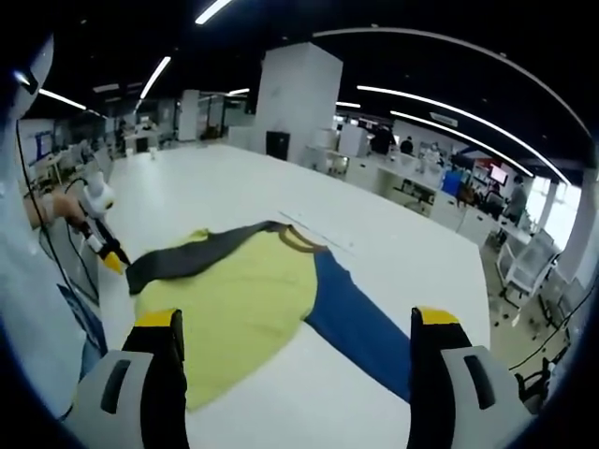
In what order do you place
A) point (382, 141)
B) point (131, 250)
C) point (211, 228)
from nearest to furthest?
point (131, 250)
point (211, 228)
point (382, 141)

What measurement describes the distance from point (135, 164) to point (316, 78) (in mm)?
2964

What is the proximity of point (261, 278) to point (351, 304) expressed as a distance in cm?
18.2

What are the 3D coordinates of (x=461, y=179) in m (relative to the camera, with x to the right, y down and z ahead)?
(1.916, -0.523, 1.653)

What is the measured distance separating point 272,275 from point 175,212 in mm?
398

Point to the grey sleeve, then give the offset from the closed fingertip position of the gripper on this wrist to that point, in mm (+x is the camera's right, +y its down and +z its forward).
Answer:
(197, 258), offset (-217, 16, 244)

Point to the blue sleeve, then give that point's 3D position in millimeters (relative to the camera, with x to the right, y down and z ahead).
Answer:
(361, 322), at (117, 176, 310)

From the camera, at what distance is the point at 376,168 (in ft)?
7.248

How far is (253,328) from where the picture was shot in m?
0.273

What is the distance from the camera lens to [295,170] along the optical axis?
120.7 cm

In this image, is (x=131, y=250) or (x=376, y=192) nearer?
(x=131, y=250)

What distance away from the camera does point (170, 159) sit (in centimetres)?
118.7

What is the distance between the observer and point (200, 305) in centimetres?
29.0

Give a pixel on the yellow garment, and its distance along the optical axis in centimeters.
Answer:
(233, 309), 30.0 centimeters

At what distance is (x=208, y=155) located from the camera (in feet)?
4.423

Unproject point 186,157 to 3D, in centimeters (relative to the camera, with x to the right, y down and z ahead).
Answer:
(-80.5, -49.1, 124.1)

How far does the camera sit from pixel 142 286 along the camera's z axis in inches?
10.82

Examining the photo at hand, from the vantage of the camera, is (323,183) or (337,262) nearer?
(337,262)

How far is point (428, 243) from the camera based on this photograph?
614 mm

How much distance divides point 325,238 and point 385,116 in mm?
6615
